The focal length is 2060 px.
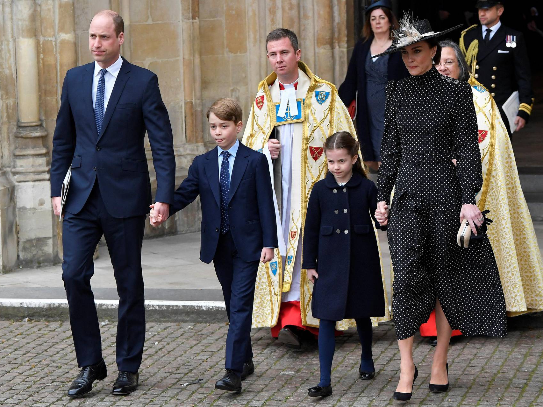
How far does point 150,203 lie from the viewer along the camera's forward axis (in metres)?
10.3

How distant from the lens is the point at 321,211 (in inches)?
407

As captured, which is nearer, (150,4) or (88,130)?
(88,130)

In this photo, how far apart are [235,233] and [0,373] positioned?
1.58 m

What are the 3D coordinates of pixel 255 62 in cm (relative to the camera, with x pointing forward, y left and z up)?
(1877, 15, 129)

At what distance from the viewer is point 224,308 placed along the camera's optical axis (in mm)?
12610

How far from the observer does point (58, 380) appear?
10.4 metres

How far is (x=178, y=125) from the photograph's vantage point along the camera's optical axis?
18.5 meters

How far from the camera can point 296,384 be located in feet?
33.5

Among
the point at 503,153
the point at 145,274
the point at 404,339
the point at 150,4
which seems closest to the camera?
the point at 404,339

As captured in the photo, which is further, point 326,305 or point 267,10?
point 267,10

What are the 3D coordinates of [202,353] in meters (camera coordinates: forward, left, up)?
(11.41, 0.38, -0.83)

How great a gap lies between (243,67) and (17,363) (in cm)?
812

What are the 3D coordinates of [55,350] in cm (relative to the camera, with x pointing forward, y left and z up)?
(1163, 122, -83)

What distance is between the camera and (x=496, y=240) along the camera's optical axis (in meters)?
11.8

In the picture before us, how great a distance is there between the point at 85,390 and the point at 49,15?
20.4ft

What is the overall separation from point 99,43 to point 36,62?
19.0 feet

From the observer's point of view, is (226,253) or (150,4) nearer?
(226,253)

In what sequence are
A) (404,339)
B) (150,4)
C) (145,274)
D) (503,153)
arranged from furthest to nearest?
1. (150,4)
2. (145,274)
3. (503,153)
4. (404,339)

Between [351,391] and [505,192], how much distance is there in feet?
7.64

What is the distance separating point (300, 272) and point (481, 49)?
14.5 ft

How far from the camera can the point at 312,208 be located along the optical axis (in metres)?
10.3

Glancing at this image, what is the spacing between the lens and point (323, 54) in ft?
60.6
